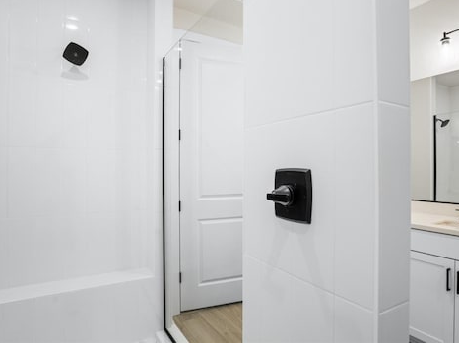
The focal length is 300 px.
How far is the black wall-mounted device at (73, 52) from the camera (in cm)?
195.5
